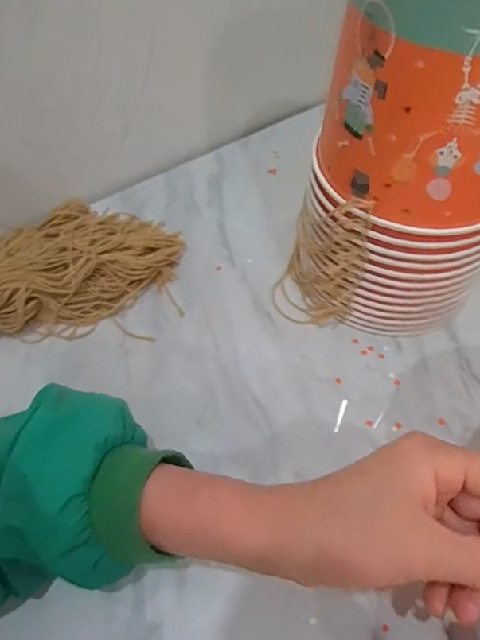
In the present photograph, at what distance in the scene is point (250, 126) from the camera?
1.970ft

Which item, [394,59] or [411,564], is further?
[394,59]

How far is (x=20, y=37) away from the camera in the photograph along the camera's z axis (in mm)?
428

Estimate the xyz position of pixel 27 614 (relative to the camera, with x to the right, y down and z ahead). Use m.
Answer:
(-0.138, 0.192, 0.330)

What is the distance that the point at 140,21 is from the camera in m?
0.472

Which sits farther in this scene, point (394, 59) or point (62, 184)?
point (62, 184)

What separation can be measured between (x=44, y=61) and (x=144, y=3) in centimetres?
9.7

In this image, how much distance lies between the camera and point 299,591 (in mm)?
322

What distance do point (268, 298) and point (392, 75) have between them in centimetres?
22.1

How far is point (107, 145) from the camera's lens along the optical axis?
1.727 ft

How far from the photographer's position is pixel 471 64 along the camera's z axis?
0.272 m

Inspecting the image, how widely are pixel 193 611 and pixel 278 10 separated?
0.544 metres

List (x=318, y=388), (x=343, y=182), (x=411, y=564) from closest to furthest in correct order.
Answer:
1. (x=411, y=564)
2. (x=343, y=182)
3. (x=318, y=388)

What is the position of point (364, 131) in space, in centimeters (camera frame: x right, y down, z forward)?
(7.9, -11.6, 32.4)

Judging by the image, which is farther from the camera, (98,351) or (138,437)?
(98,351)

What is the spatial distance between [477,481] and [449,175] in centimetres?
18.8

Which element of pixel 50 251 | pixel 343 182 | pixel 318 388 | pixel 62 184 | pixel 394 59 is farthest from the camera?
pixel 62 184

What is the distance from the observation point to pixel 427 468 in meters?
0.221

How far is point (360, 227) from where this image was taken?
36.1cm

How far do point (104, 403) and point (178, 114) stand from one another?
0.349 meters

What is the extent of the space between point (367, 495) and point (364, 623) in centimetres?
14.8

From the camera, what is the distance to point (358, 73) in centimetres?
31.4

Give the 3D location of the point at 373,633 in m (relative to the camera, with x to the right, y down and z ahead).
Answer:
(0.086, 0.202, 0.304)
